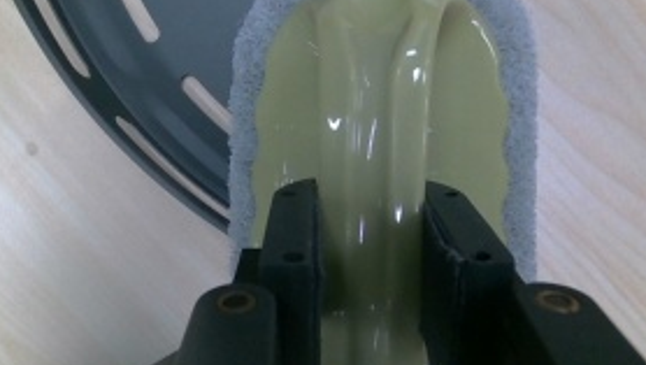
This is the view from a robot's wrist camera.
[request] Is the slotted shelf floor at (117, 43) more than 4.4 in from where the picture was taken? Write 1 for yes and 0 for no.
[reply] 1
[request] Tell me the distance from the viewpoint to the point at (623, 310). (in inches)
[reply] 9.7 in
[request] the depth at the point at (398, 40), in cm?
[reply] 9.2 cm
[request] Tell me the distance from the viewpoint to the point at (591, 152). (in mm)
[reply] 234 mm
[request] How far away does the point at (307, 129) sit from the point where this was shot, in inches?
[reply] 4.2 in
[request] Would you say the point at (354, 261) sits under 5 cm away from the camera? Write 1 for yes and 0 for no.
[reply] 0
